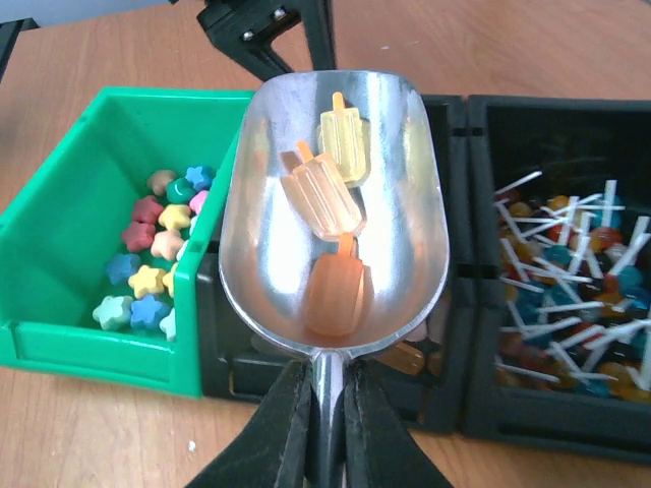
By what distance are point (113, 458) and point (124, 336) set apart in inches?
2.66

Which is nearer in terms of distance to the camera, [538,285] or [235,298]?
[235,298]

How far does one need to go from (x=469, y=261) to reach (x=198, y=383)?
14.0 cm

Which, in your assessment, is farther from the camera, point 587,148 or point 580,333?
point 587,148

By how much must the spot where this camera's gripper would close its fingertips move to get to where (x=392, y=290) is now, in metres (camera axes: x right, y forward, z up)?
(0.018, 0.019, 0.020)

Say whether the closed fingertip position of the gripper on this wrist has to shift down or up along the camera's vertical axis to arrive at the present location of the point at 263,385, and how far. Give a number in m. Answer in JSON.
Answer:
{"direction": "down", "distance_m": 0.034}

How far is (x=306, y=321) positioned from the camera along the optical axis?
0.365 ft

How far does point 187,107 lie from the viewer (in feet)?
0.864

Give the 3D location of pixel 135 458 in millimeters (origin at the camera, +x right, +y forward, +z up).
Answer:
(-101, 208, -113)

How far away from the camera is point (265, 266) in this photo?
0.116 metres

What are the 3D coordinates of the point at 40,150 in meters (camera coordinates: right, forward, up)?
(-0.265, 0.365, 0.086)

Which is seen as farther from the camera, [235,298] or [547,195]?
[547,195]

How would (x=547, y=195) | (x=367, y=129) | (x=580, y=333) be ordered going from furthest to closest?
(x=547, y=195)
(x=580, y=333)
(x=367, y=129)

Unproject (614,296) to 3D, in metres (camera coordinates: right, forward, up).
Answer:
(0.161, 0.220, -0.030)

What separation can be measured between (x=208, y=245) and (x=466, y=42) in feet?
1.218

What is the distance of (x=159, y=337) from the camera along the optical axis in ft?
0.779

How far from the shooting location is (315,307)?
11.4cm

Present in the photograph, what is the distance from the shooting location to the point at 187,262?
181 mm

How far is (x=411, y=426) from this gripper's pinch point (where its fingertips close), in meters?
0.111

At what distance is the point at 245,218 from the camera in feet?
0.388

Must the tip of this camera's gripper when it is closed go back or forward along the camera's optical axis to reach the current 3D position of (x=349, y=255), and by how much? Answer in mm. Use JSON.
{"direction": "forward", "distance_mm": 27}

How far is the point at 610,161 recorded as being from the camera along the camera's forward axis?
0.240m

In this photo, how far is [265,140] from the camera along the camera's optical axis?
0.443 feet

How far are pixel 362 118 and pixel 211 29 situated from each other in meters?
0.129

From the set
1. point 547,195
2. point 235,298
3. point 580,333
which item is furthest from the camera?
point 547,195

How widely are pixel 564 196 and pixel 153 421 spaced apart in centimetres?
28.6

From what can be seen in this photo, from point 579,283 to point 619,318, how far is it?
0.085ft
